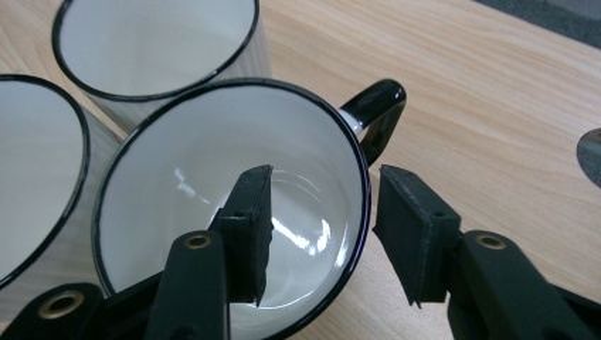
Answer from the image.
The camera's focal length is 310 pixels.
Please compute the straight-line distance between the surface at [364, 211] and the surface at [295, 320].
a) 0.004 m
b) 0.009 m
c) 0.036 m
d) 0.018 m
c)

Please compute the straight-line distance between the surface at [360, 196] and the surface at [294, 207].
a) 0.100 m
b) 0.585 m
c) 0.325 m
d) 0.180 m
a)

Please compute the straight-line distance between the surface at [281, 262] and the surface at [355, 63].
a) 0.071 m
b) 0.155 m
b)

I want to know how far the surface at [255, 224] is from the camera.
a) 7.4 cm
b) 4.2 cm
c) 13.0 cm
a)

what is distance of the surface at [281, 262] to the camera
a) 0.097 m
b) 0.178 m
b)

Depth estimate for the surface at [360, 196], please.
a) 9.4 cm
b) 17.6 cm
a)

